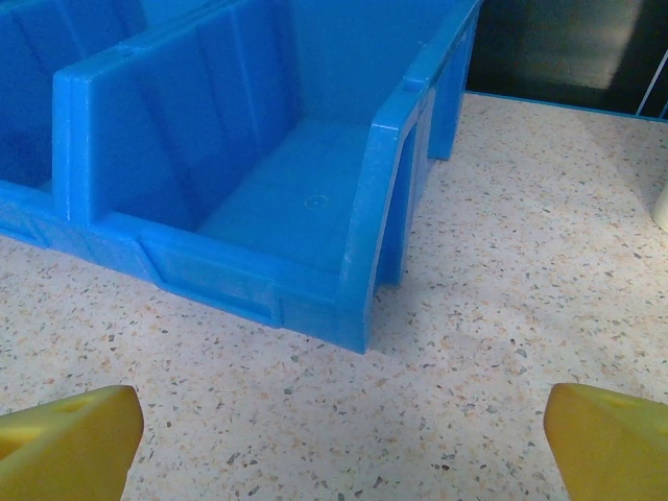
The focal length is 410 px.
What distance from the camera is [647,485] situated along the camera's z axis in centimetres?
6.4

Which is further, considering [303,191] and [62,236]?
[303,191]

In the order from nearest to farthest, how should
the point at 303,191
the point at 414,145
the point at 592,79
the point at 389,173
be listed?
the point at 389,173
the point at 414,145
the point at 303,191
the point at 592,79

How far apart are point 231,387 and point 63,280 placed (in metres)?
0.139

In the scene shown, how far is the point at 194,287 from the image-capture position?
0.658 feet

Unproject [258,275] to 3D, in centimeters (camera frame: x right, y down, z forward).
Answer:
(-3.3, 0.9, 17.3)

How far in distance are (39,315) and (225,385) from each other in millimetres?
125

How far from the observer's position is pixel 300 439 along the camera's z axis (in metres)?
0.174

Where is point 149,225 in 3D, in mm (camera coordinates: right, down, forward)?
(-89, -14, 194)

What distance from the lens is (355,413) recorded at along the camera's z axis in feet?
0.595

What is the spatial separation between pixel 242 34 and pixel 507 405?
0.267m

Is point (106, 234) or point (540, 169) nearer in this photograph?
point (106, 234)

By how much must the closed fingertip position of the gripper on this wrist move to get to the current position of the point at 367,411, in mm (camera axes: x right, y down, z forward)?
(13, 35, 89)

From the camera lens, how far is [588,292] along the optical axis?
22.2 cm

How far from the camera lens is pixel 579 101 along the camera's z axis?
1.320 ft

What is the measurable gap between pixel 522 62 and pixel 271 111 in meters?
0.260

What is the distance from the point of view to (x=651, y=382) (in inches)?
7.26

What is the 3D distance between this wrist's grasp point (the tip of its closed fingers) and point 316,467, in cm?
9.1

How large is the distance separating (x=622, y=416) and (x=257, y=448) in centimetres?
14.2

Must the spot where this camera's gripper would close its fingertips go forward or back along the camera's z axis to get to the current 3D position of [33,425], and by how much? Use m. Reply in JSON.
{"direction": "back", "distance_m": 0.021}

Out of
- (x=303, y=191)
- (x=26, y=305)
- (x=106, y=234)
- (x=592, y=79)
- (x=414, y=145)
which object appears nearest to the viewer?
(x=414, y=145)

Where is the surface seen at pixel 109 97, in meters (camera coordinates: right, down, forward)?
(-0.105, -0.073, 0.188)

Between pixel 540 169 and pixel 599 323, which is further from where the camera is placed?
pixel 540 169

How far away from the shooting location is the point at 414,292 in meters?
0.228

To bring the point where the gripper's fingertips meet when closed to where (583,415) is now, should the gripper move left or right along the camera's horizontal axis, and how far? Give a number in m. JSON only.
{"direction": "right", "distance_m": 0.047}

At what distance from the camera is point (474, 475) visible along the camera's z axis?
161 mm

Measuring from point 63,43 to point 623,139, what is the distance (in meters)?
0.452
